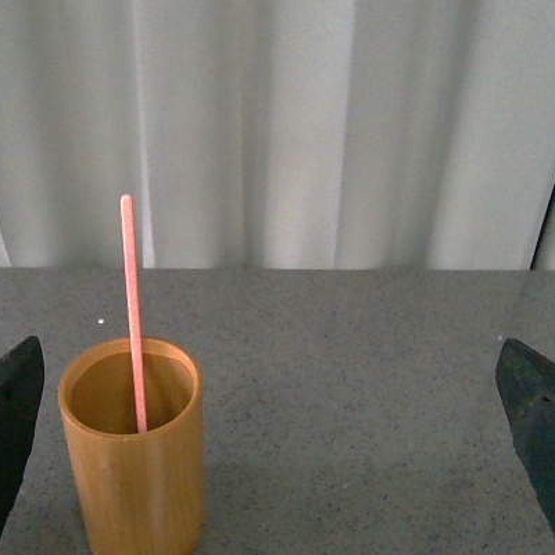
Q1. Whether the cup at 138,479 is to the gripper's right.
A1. No

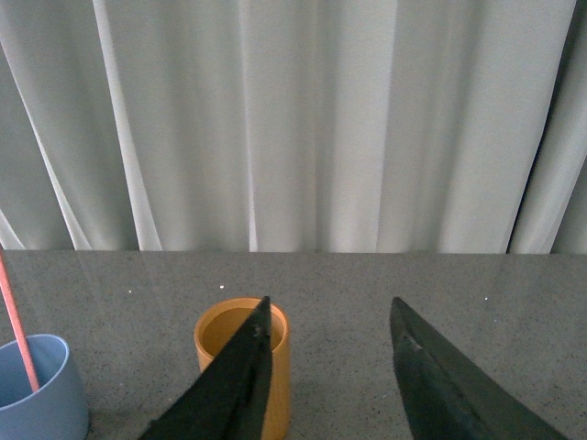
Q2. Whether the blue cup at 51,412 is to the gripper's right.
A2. No

